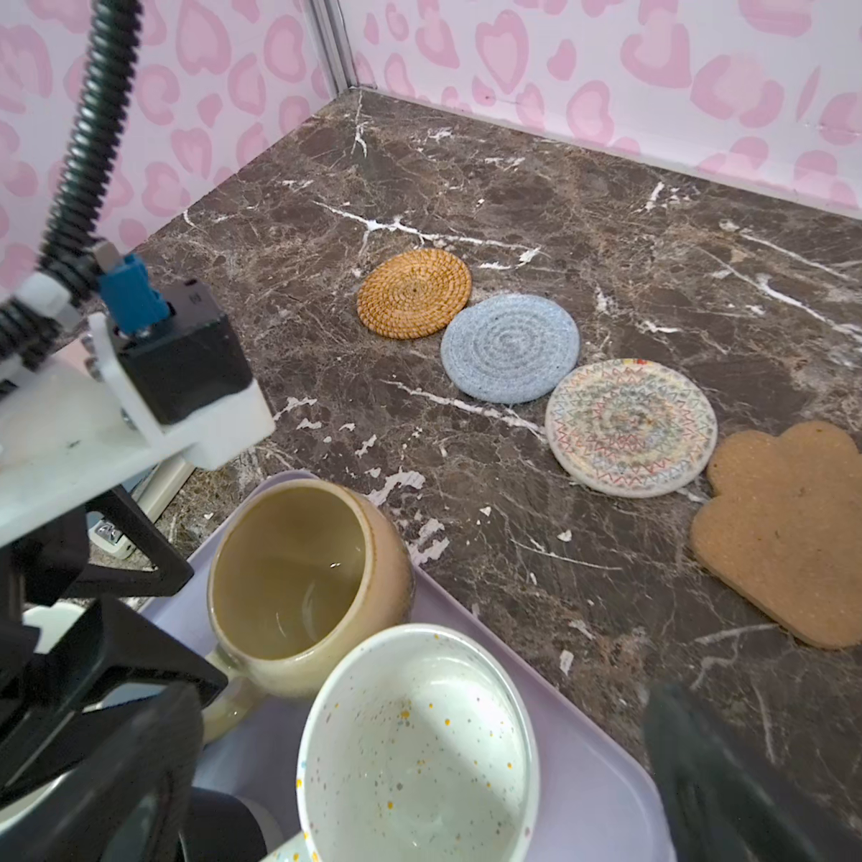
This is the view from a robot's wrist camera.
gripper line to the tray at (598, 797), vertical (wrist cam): 6 in down
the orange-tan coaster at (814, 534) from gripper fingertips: 11 in
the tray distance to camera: 9 in
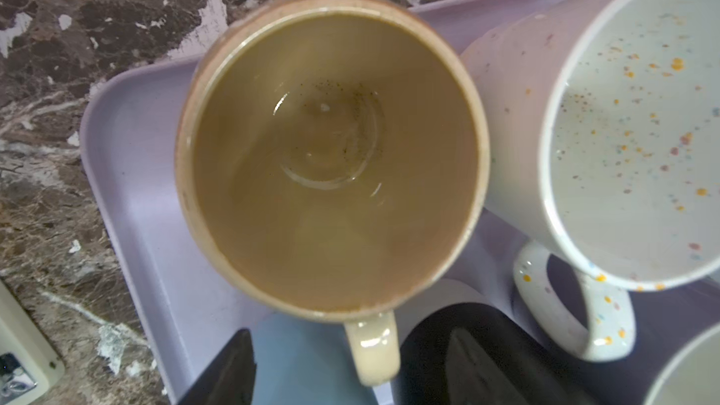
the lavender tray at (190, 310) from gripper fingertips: 5 in
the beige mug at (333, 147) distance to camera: 6 in
